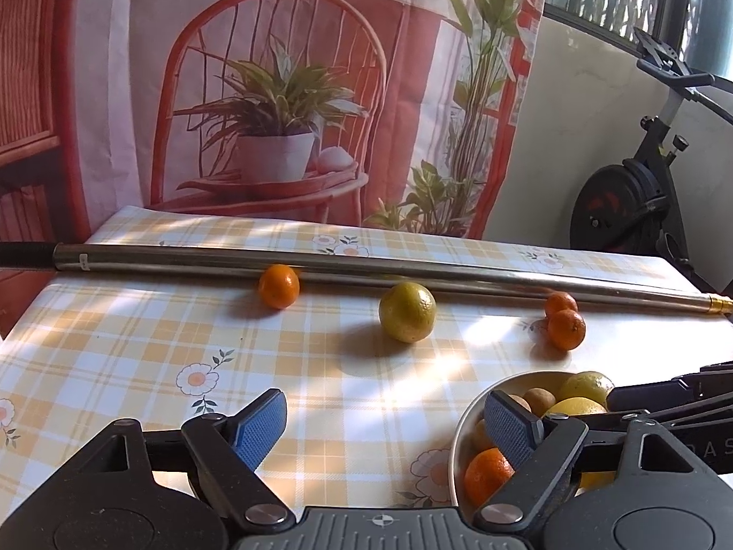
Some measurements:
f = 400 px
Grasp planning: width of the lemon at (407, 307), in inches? 1.8 inches
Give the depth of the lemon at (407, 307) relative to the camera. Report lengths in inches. 12.1 inches
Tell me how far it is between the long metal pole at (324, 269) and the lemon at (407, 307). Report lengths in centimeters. 9.8 centimeters
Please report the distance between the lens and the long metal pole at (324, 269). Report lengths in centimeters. 36.5 centimeters
